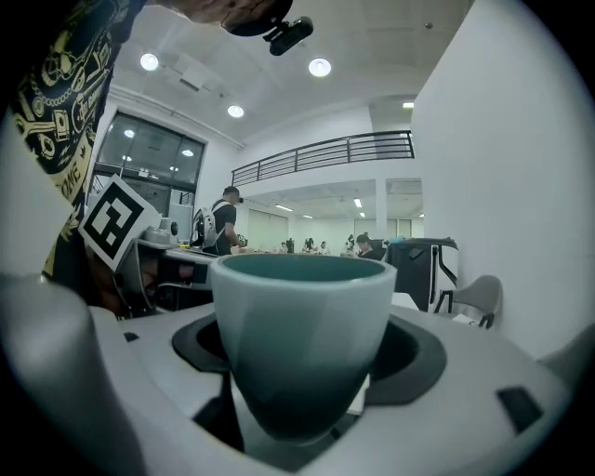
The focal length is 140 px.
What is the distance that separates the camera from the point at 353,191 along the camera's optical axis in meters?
3.844

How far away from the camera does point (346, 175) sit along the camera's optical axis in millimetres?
3041

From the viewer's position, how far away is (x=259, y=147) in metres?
4.728

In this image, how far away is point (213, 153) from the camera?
14.545 ft

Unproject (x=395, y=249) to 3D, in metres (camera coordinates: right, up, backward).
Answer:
(1.007, -0.168, -1.336)

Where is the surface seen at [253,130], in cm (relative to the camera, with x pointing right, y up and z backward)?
(-187.5, 401.2, -455.2)

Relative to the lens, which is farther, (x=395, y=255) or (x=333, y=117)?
(x=333, y=117)

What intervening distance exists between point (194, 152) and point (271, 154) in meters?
3.031

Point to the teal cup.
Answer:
(299, 336)

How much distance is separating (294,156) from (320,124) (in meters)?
1.319

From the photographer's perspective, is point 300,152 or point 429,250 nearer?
point 429,250

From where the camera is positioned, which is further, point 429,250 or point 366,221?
point 366,221

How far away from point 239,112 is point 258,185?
256.3 centimetres

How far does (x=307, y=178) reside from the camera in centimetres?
355.2

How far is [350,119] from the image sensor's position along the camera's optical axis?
3164 millimetres

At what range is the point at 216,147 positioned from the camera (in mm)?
4470

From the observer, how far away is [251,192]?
15.069ft

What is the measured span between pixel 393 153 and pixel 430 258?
2.799m
